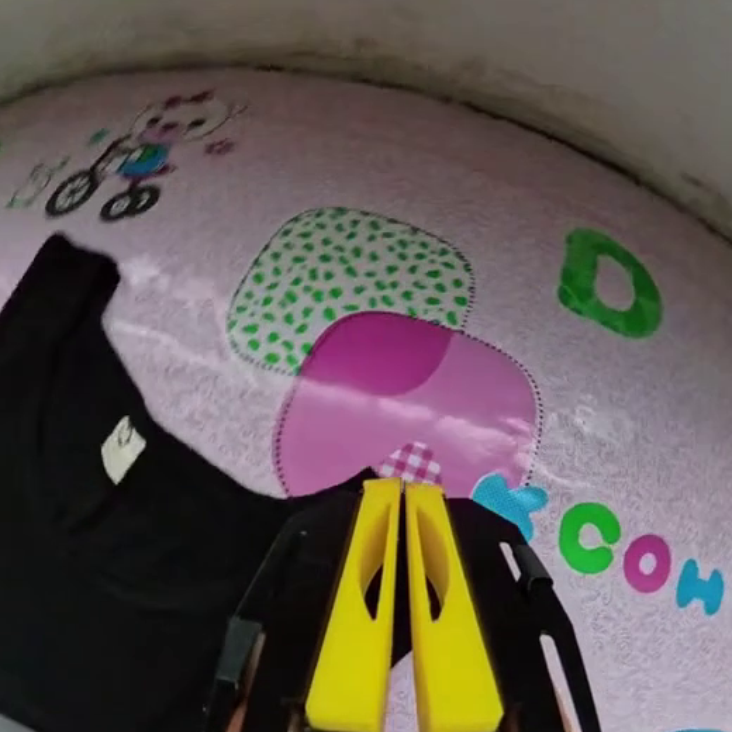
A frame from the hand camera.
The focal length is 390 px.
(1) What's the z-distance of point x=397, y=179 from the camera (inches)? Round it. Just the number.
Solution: 12
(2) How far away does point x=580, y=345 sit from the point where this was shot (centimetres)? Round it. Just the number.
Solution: 24
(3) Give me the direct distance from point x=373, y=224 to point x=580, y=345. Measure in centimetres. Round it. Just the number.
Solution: 16
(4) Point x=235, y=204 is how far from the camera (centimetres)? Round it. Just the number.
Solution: 28
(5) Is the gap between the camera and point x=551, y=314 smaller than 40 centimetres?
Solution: yes
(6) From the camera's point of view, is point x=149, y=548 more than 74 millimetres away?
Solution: yes
